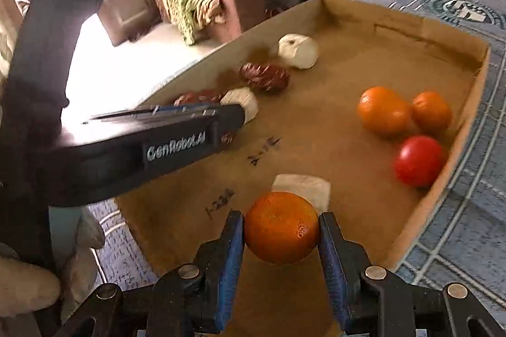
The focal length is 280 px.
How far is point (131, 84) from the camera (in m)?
1.863
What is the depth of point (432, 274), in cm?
12.3
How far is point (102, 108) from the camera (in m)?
1.751
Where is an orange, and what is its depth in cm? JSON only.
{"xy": [281, 221], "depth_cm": 10.6}
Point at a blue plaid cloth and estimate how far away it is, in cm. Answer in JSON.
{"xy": [491, 225], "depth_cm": 12.9}
